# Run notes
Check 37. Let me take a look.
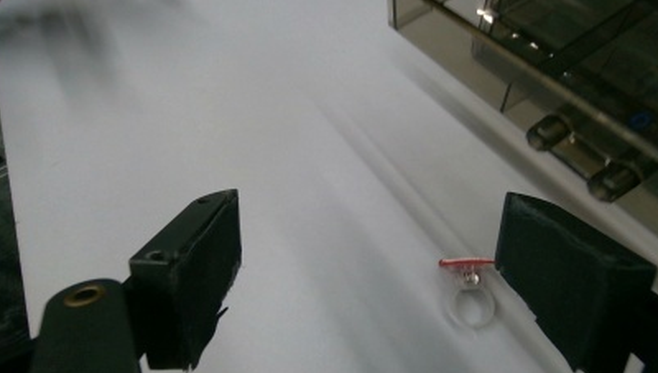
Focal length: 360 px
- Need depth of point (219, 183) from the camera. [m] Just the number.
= 0.231
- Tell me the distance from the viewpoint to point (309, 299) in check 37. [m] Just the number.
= 0.185
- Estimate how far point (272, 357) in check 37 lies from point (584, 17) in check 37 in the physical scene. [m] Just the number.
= 0.228
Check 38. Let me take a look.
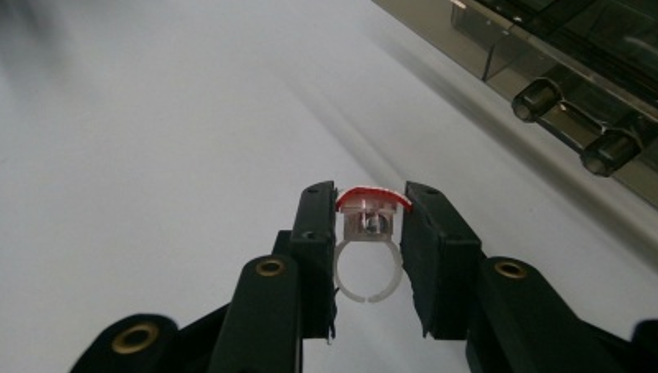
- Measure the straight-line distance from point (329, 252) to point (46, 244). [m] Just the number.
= 0.208
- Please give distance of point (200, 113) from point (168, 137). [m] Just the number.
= 0.024
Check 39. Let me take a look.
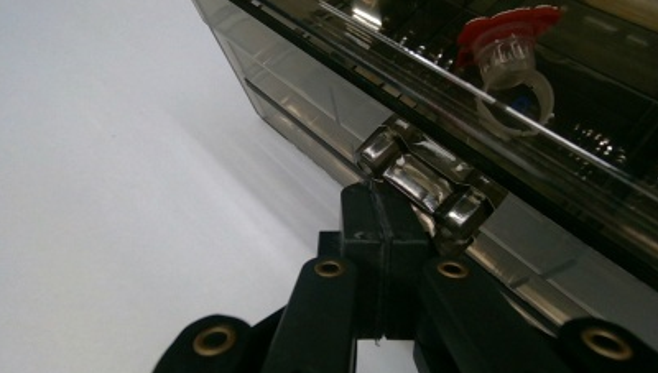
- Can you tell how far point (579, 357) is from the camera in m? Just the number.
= 0.051
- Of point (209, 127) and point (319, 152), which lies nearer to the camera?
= point (319, 152)
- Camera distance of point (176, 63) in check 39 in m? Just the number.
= 0.242
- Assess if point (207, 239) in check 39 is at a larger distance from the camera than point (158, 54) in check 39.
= No.
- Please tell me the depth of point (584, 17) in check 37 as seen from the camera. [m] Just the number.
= 0.175
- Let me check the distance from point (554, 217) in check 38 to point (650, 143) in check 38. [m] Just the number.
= 0.086
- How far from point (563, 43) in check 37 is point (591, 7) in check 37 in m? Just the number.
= 0.023
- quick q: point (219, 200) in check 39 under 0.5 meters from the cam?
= Yes.
